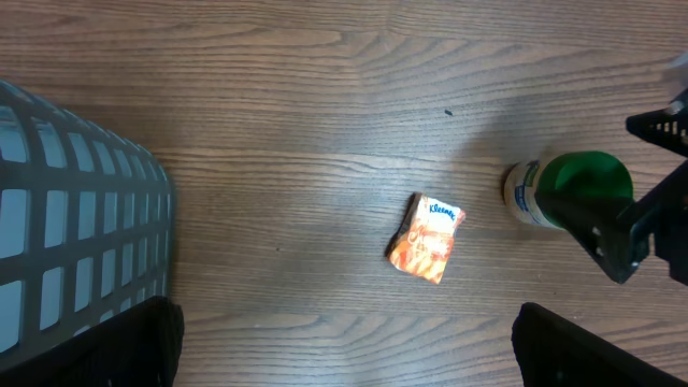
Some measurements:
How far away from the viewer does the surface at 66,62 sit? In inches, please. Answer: roughly 13.4 in
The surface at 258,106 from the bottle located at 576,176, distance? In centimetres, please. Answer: roughly 28.9 cm
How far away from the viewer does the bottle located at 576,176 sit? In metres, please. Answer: roughly 0.274 m
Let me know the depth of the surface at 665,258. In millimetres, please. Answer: roughly 207 mm
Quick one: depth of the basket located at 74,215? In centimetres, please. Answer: roughly 16.9 cm
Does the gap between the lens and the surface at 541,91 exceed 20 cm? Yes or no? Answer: yes
